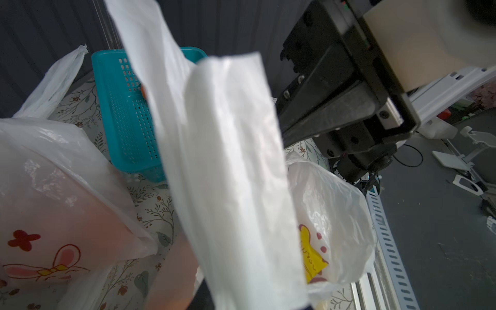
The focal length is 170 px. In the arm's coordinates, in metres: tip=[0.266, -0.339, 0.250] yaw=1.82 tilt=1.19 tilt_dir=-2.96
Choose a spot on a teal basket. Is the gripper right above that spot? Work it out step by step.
Teal basket: at (140, 137)
Spot straight below the gripper: (223, 294)
Gap right in the image ≈ -0.220 m
Gap up in the image ≈ 0.273 m
Image right, in the arm's axes = (cos(yaw), sin(yaw)) = (cos(1.82), sin(1.82)) = (-0.247, 0.969)
Image up, in the arm's axes = (-sin(yaw), cos(yaw)) = (-0.969, -0.247)
Move = gap right × image right + gap up × image up = -0.220 × (-0.247, 0.969) + 0.273 × (-0.969, -0.247) = (-0.210, -0.281) m
Target = tip + move = (0.266, -0.339) + (-0.210, -0.281) = (0.056, -0.620) m
Length of the move = √((-0.210)² + (-0.281)²) = 0.351 m
Lined up (within 0.02 m)? 0.351 ≥ 0.02, so no
